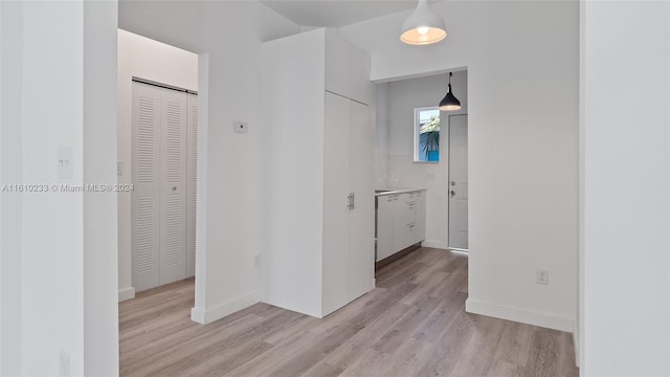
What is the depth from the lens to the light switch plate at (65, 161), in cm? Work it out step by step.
Opposite edges: (64, 147), (65, 179)
True size across the line of sight ≈ 11.6 cm
Size in the image = √((65 - 64)² + (179 - 147)²) = 32 px
Focal length ≈ 370 px
Distance = focal length × true size / size in the image = 370 × 11.6 / 32 = 134.1 cm
